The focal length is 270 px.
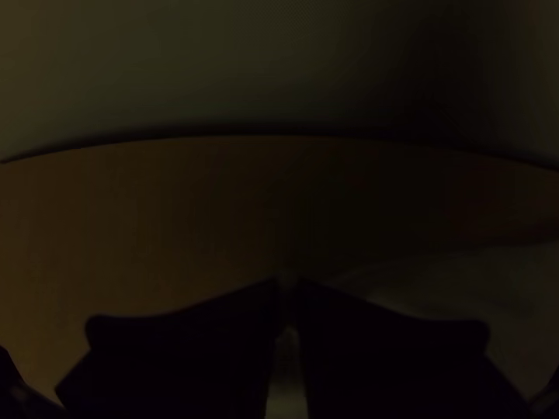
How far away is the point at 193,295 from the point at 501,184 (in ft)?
0.630

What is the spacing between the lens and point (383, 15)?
0.088m

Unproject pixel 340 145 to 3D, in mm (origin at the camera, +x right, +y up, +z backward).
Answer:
(32, 34, -136)

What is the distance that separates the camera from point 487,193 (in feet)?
0.411

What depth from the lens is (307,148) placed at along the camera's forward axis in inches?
5.43

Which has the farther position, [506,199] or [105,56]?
[506,199]

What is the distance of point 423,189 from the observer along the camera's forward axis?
12.5 cm

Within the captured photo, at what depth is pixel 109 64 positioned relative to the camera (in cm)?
10.7

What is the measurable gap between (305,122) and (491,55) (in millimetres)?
119

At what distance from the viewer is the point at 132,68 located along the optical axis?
0.372 ft

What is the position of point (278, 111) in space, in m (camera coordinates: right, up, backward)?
(-0.001, 0.058, -0.151)

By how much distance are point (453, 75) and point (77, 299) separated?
24.4 centimetres

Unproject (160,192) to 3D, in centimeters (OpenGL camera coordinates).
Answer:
(-6.3, 0.9, -13.2)

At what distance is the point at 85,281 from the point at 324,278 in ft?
0.420

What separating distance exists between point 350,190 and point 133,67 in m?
0.129

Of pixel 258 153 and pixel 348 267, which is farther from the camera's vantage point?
pixel 258 153

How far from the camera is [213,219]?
127mm

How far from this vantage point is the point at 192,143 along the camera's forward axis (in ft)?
0.461

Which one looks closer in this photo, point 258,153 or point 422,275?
point 422,275

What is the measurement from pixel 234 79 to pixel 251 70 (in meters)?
0.011

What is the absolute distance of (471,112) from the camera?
13.6cm
